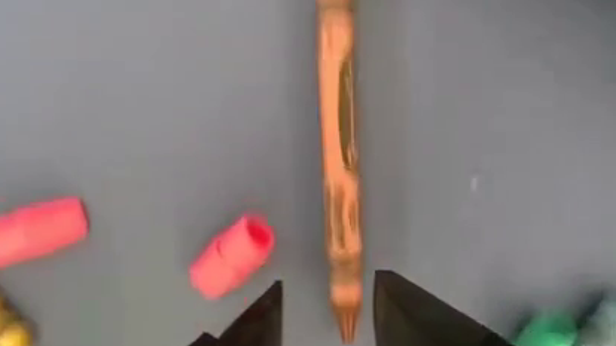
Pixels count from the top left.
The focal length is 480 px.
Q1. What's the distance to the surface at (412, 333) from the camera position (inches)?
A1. About 3.1 in

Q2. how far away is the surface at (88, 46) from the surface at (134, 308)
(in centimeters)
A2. About 6.8 cm

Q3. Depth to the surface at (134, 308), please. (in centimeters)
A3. About 12.5 cm

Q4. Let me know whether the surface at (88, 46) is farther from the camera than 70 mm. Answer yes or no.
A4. Yes

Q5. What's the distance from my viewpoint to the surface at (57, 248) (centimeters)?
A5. About 12.1 cm

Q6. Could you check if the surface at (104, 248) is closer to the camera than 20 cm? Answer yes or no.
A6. Yes

